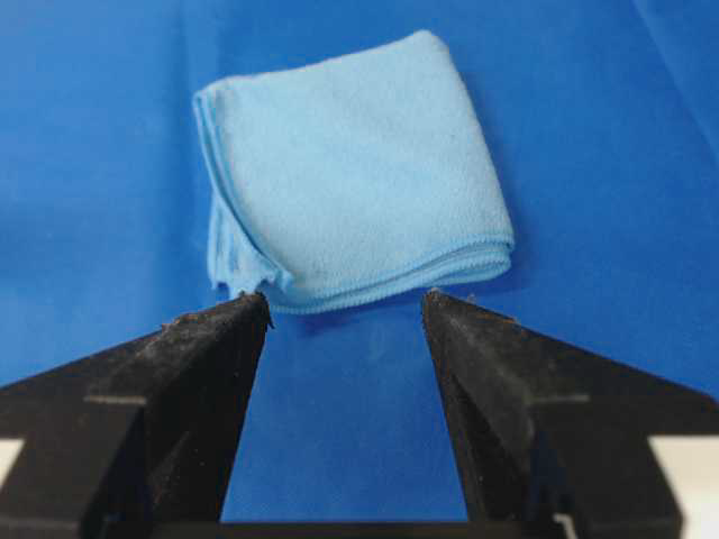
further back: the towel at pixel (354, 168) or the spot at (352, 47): the spot at (352, 47)
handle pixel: no handle in this image
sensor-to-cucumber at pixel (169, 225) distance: not in view
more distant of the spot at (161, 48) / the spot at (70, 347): the spot at (161, 48)
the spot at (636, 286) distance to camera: 34 cm
